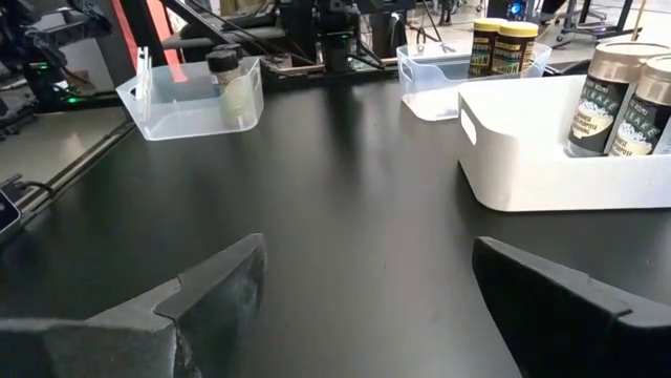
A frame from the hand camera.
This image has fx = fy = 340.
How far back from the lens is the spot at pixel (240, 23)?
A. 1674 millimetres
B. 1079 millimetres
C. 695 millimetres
B.
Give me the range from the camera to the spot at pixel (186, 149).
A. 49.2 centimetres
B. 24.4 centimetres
A.
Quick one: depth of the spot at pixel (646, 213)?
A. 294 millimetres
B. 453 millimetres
A.
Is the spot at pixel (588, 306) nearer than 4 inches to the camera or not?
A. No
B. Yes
B.
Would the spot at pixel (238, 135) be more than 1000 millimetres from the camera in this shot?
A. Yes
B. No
B.
